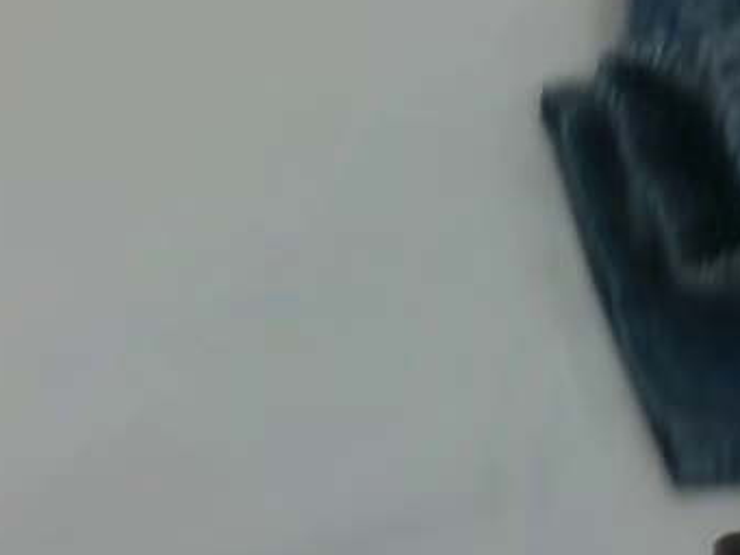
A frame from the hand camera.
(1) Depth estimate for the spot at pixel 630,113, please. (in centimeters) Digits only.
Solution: 59.0
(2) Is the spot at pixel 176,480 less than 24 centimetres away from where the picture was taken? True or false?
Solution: False.
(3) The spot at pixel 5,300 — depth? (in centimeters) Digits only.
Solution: 56.2
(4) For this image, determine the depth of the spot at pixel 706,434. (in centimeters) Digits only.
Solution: 53.0
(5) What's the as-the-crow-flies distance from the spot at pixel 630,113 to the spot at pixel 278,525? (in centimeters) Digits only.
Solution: 24.0
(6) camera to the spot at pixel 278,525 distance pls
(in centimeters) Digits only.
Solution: 51.2
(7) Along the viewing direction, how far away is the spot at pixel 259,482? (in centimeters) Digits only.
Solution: 52.0
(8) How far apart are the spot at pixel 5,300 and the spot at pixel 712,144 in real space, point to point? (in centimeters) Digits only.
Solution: 30.5
